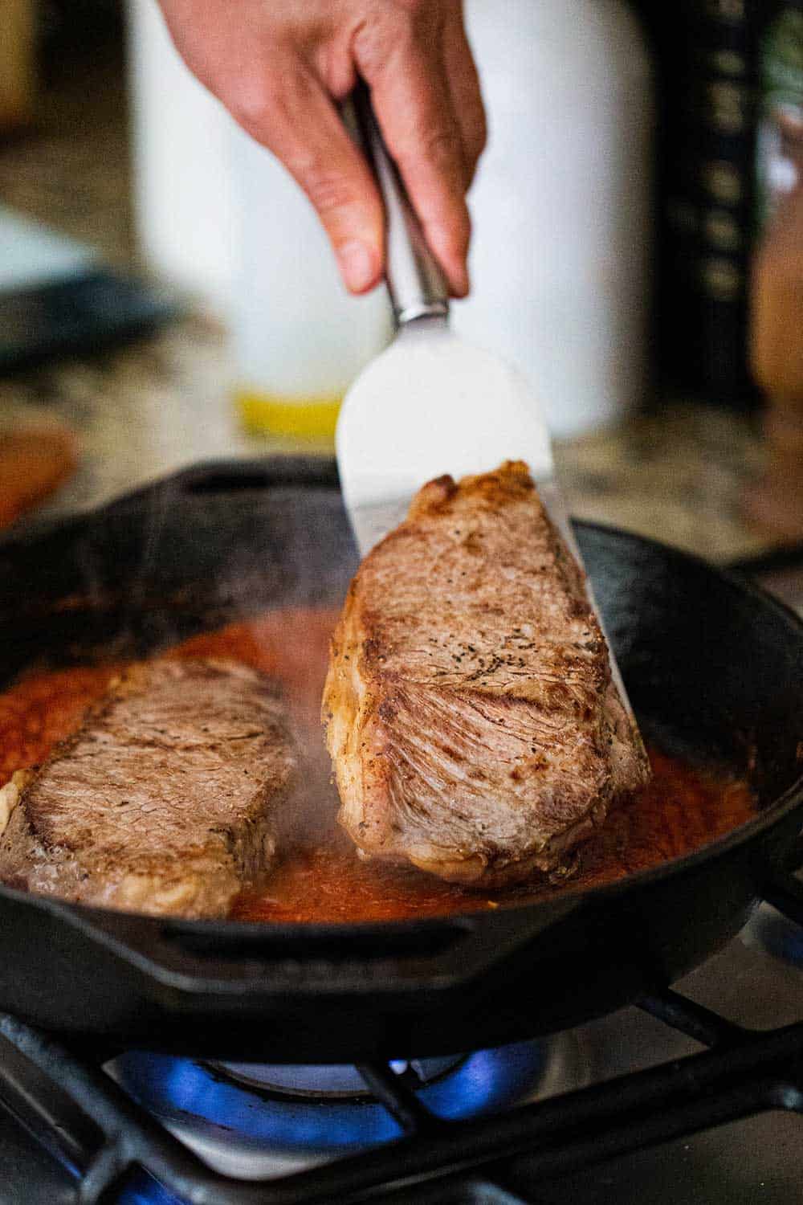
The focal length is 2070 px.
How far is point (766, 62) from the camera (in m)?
1.01
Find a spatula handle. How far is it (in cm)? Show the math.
Location: (401, 226)
Opposite edges: (358, 87), (427, 316)
Size in the image = √((427 − 358)² + (316 − 87)²) = 239 px
Real size ≈ 8.4 cm
Distance from the camera = focal length × real size ÷ size in the image = 2070 × 8.4 ÷ 239 = 72.8 cm
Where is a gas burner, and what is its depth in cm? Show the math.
Location: (332, 1096)
Opposite edges: (144, 1104), (574, 1079)
Size in the image = √((574 − 144)² + (1104 − 1079)²) = 431 px
Real size ≈ 12.8 cm
Distance from the camera = focal length × real size ÷ size in the image = 2070 × 12.8 ÷ 431 = 61.5 cm
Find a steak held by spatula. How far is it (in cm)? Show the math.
Location: (474, 693)
Opposite edges: (463, 479), (485, 884)
Size in the image = √((485 − 463)² + (884 − 479)²) = 406 px
Real size ≈ 12.3 cm
Distance from the camera = focal length × real size ÷ size in the image = 2070 × 12.3 ÷ 406 = 62.7 cm
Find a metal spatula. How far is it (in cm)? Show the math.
Location: (432, 392)
Opposite edges: (356, 93), (625, 705)
Size in the image = √((625 − 356)² + (705 − 93)²) = 669 px
Real size ≈ 23.5 cm
Distance from the camera = focal length × real size ÷ size in the image = 2070 × 23.5 ÷ 669 = 72.7 cm
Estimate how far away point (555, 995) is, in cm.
55.7
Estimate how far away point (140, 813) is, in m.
0.62
